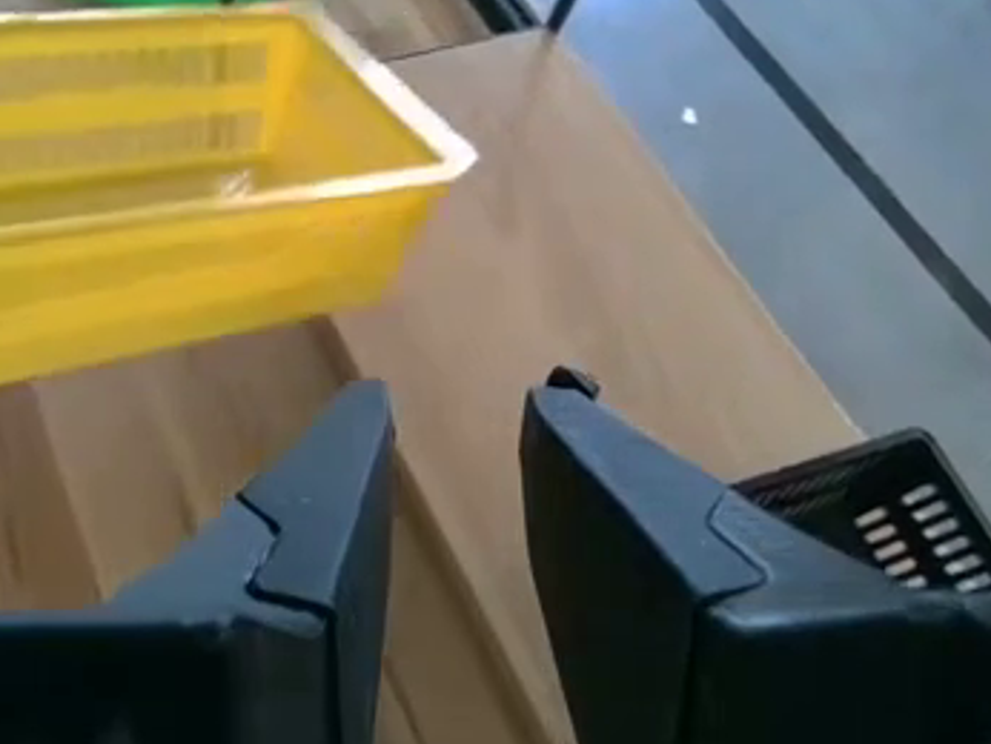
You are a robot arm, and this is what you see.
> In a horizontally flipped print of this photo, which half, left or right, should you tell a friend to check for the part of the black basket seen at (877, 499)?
left
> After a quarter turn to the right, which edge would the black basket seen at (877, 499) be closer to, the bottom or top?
bottom
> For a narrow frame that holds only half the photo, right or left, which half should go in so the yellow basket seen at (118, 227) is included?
left
